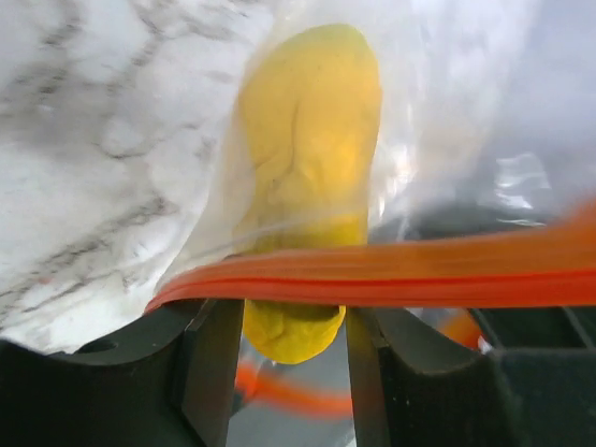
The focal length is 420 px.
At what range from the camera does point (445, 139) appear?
519 mm

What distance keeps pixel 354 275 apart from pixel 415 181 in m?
0.425

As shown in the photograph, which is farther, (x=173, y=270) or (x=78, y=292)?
(x=173, y=270)

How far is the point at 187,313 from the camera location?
0.308 feet

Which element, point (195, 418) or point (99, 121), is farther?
point (99, 121)

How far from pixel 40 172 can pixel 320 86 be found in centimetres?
13.6

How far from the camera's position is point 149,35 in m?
0.188

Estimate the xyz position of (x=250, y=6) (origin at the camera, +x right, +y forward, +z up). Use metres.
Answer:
(-0.025, 0.220, 0.114)

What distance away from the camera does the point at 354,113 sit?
11.7 centimetres

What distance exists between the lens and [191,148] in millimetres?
235

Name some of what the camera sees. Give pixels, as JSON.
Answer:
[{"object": "orange-red zipper", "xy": [447, 279]}]

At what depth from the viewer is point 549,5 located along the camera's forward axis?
1.855 feet

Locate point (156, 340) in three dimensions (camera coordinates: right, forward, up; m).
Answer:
(-0.026, 0.078, -0.021)

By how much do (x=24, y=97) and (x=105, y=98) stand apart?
3.2 centimetres

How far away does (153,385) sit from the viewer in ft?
0.203

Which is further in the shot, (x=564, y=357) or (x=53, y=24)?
(x=53, y=24)

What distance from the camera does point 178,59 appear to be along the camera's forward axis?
204 millimetres

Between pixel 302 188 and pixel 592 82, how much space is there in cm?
63.1
